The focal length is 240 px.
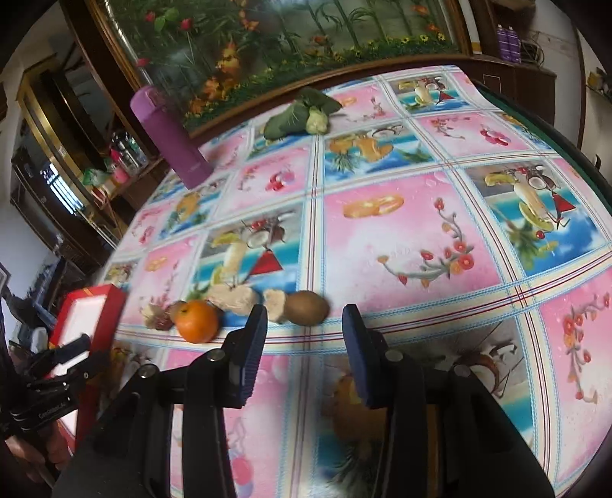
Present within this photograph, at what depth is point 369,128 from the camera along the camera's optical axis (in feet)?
0.980

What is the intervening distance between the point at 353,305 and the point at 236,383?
0.067 meters

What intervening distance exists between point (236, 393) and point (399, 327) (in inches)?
3.86

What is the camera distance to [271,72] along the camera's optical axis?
3.179 ft

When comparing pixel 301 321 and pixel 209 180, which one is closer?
pixel 301 321

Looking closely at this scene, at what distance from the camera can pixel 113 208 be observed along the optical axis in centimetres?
146.4

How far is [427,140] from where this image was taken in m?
0.231

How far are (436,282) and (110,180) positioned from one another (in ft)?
7.090

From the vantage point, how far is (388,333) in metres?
0.125

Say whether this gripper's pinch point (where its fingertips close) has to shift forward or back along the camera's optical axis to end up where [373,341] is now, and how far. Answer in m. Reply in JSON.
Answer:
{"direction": "back", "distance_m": 0.042}

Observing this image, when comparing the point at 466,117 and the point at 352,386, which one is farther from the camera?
the point at 466,117

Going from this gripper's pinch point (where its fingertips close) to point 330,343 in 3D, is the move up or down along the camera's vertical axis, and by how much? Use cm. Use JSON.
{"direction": "down", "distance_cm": 1.9}

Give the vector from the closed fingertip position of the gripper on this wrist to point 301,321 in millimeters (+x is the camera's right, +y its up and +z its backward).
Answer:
(-2, -6, -12)

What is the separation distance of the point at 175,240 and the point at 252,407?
260 mm

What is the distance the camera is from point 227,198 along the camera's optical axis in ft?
1.033

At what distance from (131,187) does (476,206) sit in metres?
1.803

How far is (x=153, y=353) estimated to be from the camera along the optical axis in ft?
0.602

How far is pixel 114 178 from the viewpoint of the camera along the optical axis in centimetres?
140.8

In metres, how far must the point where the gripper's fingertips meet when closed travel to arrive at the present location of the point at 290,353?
0.031

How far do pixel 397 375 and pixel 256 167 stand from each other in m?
0.343

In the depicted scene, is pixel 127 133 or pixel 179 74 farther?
pixel 127 133

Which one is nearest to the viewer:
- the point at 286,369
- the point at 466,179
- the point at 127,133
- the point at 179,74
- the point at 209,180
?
the point at 286,369

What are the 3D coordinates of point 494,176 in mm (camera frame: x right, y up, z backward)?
(182, 72, -160)

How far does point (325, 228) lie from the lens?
200 millimetres

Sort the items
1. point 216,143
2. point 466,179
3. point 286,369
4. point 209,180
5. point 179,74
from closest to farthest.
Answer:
point 286,369
point 466,179
point 209,180
point 216,143
point 179,74

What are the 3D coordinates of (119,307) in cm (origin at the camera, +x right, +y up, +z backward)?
(-25.9, -7.7, -25.2)

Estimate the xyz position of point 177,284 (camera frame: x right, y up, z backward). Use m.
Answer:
(-0.140, -0.035, -0.235)
